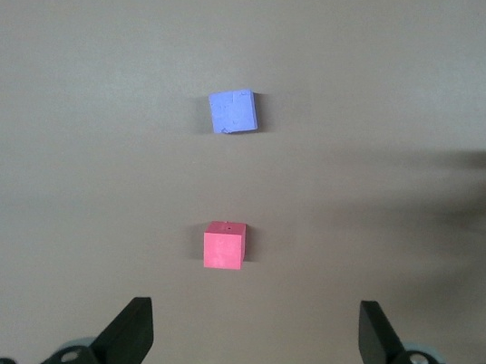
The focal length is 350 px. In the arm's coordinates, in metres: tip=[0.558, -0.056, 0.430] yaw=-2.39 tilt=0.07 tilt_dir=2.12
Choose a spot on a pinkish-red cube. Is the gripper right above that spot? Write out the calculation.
Pinkish-red cube: at (224, 240)
Where the gripper would land: (276, 184)
Error right in the picture ≈ -0.082 m
Error up in the picture ≈ -0.081 m
Picture right, in the arm's axes = (cos(yaw), sin(yaw)) = (cos(-2.39), sin(-2.39)) = (-0.731, -0.683)
Picture up, in the arm's axes = (-sin(yaw), cos(yaw)) = (0.683, -0.731)
Move = error right × picture right + error up × picture up = -0.082 × (-0.731, -0.683) + (-0.081) × (0.683, -0.731) = (0.005, 0.115) m
New position = tip + move = (0.558, -0.056) + (0.005, 0.115) = (0.563, 0.059) m
Length of the move = √(0.005² + 0.115²) = 0.115 m
Lined up (within 0.02 m)? 0.115 ≥ 0.02, so no
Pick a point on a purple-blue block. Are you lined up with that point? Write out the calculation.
Purple-blue block: at (232, 107)
Where the gripper would land: (276, 184)
Error right in the picture ≈ -0.059 m
Error up in the picture ≈ 0.124 m
Picture right, in the arm's axes = (cos(yaw), sin(yaw)) = (cos(-2.39), sin(-2.39)) = (-0.731, -0.683)
Picture up, in the arm's axes = (-sin(yaw), cos(yaw)) = (0.683, -0.731)
Move = error right × picture right + error up × picture up = -0.059 × (-0.731, -0.683) + 0.124 × (0.683, -0.731) = (0.128, -0.050) m
New position = tip + move = (0.558, -0.056) + (0.128, -0.050) = (0.686, -0.106) m
Length of the move = √(0.128² + (-0.050)²) = 0.137 m
Lined up (within 0.02 m)? 0.137 ≥ 0.02, so no
